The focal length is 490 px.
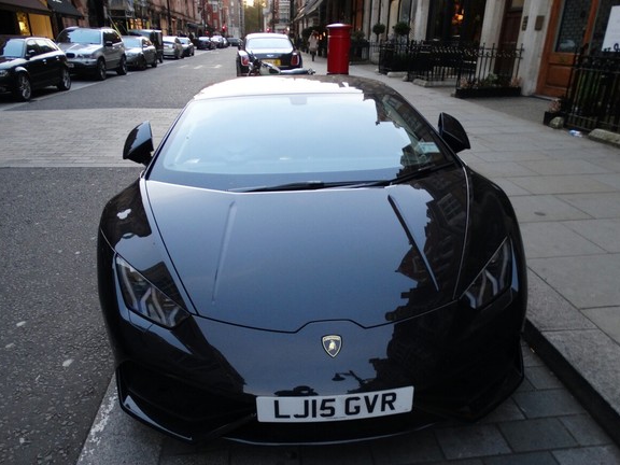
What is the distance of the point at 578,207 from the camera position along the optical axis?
4620 millimetres

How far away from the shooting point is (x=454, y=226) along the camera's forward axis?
2.18 meters

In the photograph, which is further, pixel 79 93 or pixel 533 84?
pixel 79 93

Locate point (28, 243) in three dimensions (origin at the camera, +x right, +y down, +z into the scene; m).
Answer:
(-2.39, 0.10, 4.10)

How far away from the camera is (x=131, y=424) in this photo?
2.18 m

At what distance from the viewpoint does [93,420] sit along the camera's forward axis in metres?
2.22

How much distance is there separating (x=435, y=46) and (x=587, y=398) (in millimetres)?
14915

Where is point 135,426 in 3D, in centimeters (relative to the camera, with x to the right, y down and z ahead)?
(-78, 87, 216)

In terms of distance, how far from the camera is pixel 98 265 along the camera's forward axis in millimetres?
2192

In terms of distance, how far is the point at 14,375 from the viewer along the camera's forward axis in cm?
251

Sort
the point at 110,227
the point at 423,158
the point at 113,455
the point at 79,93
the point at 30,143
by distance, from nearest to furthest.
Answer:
the point at 113,455 → the point at 110,227 → the point at 423,158 → the point at 30,143 → the point at 79,93

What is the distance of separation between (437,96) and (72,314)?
36.4 feet

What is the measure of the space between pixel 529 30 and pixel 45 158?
10879 mm

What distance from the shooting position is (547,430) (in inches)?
83.4

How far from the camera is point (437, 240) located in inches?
82.0

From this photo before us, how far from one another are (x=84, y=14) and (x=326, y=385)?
122 ft

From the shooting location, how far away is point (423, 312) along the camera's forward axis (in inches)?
69.5

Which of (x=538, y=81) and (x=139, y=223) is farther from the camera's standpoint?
(x=538, y=81)

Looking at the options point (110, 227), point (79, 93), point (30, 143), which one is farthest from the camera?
point (79, 93)

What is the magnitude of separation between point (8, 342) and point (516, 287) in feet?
8.95

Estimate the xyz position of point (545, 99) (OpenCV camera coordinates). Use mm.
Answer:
(5470, -3092, 11402)

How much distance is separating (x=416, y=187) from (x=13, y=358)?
235cm

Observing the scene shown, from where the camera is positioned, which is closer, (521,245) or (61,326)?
(521,245)
